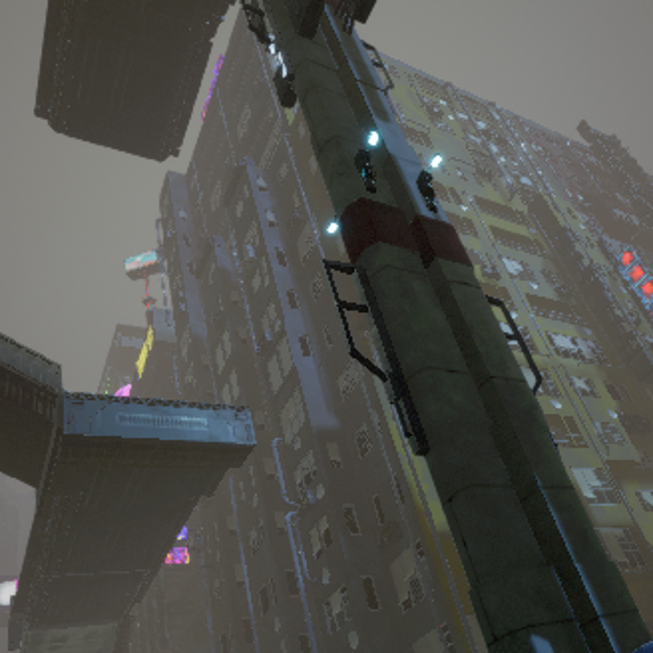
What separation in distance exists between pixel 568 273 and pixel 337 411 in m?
20.7

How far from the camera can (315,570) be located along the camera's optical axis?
80.4ft

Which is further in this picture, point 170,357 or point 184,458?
point 170,357

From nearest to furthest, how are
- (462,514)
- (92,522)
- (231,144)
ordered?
(462,514), (92,522), (231,144)

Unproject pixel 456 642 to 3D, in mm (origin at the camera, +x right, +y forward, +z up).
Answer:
(4119, 18740, -10012)

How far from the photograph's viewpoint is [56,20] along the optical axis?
27280 mm

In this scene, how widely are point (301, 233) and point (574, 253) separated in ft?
59.8

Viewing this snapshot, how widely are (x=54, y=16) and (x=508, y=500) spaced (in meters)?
26.9

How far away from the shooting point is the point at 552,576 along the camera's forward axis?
6.88 m

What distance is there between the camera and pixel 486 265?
35.9 meters

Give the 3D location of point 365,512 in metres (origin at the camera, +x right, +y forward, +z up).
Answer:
(1.55, 24.52, -7.43)

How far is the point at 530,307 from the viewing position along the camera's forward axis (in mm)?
35717

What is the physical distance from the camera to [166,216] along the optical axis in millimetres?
54441

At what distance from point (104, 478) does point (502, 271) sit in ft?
80.9

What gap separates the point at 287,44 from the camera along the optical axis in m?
14.5

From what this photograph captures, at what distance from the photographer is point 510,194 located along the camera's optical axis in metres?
46.0

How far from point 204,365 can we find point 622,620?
37967 mm

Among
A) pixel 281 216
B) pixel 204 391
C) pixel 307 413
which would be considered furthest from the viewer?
pixel 204 391

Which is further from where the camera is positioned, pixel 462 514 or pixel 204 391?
pixel 204 391

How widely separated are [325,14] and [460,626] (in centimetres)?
1757

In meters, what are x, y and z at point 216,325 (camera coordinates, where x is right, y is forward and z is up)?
(-6.35, 38.54, -0.15)

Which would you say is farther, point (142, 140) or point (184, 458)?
point (142, 140)

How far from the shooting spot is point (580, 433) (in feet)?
96.8
